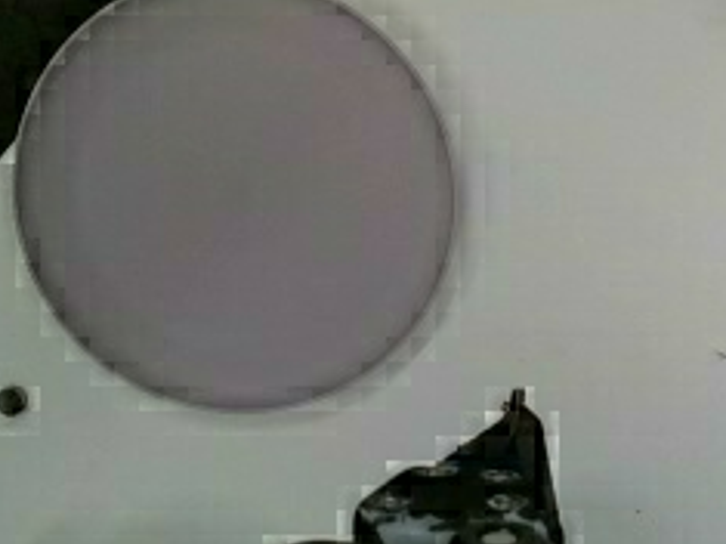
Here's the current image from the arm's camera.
So how far away from us is the tabletop at (681,196) in this picture? Answer in millimeters. Just the number. Answer: 464
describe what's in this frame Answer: A large grey disc lies on a pale surface, with a dark, shiny, pointed object at the bottom edge, a small dark round spot at the left and a black area in the top-left corner.
How far into the scene is the spot at pixel (619,214), counting from the camera? Answer in millimeters. Just the number. Answer: 467
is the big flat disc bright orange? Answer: No, it's a dull grey.
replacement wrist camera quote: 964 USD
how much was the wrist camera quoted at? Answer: The replacement wrist camera was quoted at 964 USD.
How far into the scene is the spot at pixel (607,199), counting from the camera? Answer in millimeters. Just the number. Answer: 467
